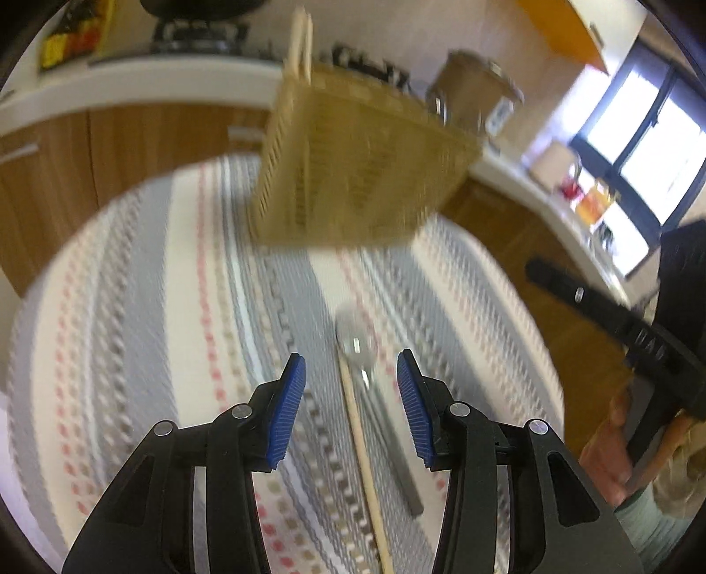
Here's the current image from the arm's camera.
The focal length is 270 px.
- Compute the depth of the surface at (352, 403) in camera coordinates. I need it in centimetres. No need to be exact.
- Somewhere near 17 centimetres.
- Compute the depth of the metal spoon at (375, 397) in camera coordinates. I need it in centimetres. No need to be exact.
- Somewhere near 18 centimetres.
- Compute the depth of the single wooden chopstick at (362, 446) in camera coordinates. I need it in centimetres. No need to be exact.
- Somewhere near 16 centimetres.
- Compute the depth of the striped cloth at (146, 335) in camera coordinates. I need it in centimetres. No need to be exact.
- Somewhere near 14 centimetres.
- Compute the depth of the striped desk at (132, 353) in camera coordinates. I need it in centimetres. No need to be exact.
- Somewhere near 13 centimetres.
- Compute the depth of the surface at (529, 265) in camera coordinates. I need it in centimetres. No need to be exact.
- Somewhere near 14 centimetres.
